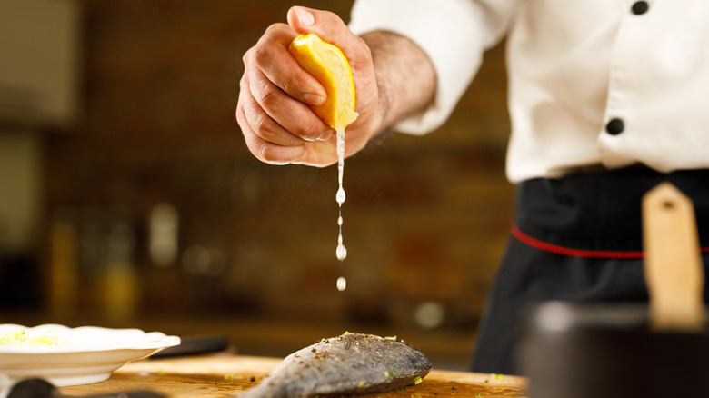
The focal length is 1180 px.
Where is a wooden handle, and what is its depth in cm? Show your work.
Pixel: (672, 261)
Opposite edges: (663, 183), (681, 330)
Apparent size = √((681 - 663)² + (330 - 183)²) = 148 px
Real size ≈ 7.1 cm
Distance = focal length × real size / apparent size = 1180 × 7.1 / 148 = 56.6 cm
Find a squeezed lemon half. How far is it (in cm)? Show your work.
Pixel: (328, 77)
Opposite edges: (307, 34), (348, 124)
Apparent size = √((348 - 307)² + (124 - 34)²) = 99 px
Real size ≈ 6.6 cm
Distance = focal length × real size / apparent size = 1180 × 6.6 / 99 = 78.7 cm
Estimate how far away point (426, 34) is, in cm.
100.1
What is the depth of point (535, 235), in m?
1.017
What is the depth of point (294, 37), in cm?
77.7
